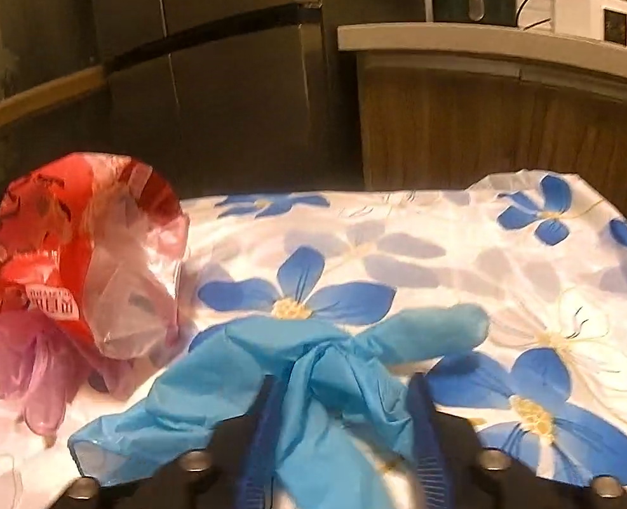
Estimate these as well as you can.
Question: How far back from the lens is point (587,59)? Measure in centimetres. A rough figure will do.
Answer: Looks like 46 centimetres.

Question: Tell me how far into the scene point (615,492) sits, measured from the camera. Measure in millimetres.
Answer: Roughly 52 millimetres.

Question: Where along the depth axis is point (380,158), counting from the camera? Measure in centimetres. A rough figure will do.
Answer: Approximately 80 centimetres.

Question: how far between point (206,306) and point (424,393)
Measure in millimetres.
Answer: Estimated: 131 millimetres.

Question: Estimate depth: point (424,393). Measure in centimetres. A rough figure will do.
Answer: The camera is 10 centimetres from point (424,393).

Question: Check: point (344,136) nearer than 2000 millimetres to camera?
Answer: yes

